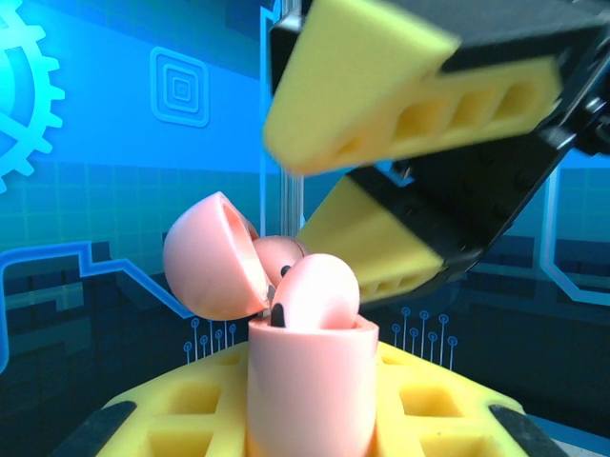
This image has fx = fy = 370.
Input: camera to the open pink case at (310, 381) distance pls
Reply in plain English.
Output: I'd say 6 cm.
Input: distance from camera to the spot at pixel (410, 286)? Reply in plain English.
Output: 15 cm, roughly.
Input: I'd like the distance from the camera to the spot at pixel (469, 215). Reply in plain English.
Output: Roughly 15 cm from the viewpoint.
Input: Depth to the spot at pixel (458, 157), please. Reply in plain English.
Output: It's 14 cm away.
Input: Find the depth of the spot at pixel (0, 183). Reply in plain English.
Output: About 43 cm.
